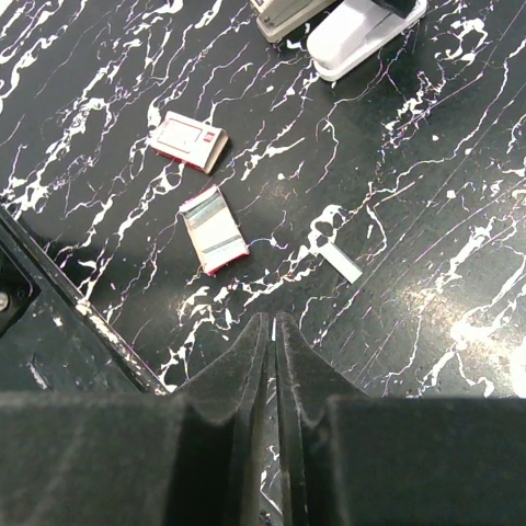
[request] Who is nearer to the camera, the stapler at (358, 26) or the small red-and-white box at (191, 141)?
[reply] The stapler sits closer.
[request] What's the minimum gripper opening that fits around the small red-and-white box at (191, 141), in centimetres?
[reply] I'd put it at 3.9 cm.
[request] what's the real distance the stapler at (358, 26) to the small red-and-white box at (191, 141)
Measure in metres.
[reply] Roughly 0.169 m in a straight line.
